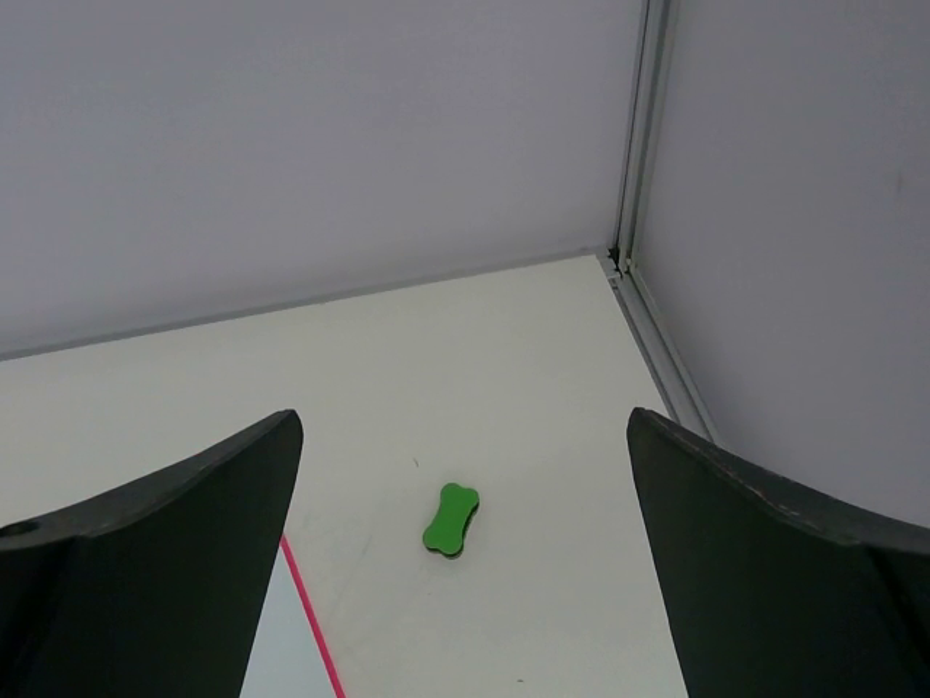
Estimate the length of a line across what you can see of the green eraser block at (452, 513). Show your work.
Actual span ≈ 6.9 cm
Edge pixels: (439, 552), (462, 487)
Span in pixels = √((462 - 439)² + (552 - 487)²) = 69 px
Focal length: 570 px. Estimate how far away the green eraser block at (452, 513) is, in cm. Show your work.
Depth = focal length · actual span / span in pixels = 570 · 6.9 / 69 = 57.0 cm
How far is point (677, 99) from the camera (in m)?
0.628
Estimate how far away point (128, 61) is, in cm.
58.1
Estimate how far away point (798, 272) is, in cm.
47.7
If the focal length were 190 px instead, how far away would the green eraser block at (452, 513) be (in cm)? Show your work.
Depth = focal length · actual span / span in pixels = 190 · 6.9 / 69 = 19.0 cm
